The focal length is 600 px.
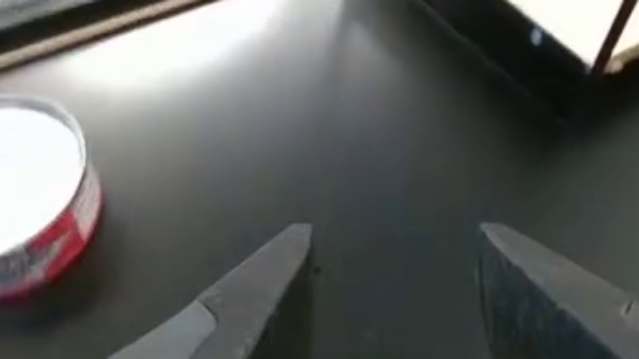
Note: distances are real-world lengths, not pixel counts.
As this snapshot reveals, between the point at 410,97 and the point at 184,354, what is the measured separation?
28.3 cm

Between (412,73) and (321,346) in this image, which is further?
(412,73)

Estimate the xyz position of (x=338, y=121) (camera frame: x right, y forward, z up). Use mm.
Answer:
(10, 320, 31)

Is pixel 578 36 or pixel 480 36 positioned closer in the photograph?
pixel 578 36

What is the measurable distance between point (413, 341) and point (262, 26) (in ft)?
0.691

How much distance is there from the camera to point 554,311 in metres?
0.075

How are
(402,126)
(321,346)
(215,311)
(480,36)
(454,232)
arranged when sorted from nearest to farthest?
(215,311), (321,346), (454,232), (402,126), (480,36)

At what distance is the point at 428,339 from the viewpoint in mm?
249

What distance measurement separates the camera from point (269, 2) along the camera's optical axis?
378mm

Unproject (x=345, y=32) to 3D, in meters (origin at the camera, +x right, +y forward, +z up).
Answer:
(0.016, 0.362, 0.090)

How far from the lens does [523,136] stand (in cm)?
31.5

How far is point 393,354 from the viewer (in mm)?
246

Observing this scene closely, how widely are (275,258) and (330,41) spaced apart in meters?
0.285

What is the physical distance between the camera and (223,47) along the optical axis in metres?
0.353

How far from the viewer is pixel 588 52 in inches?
11.29

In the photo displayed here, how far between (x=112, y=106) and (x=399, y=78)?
0.518 feet

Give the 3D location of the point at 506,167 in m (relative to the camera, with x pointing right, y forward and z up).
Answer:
(0.096, 0.303, 0.006)

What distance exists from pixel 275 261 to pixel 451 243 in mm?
202

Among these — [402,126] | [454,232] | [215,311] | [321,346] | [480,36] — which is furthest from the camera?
[480,36]

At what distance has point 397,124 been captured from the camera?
318mm

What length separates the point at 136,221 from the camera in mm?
282

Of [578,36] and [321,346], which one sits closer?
[321,346]

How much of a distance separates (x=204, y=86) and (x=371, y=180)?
0.110m
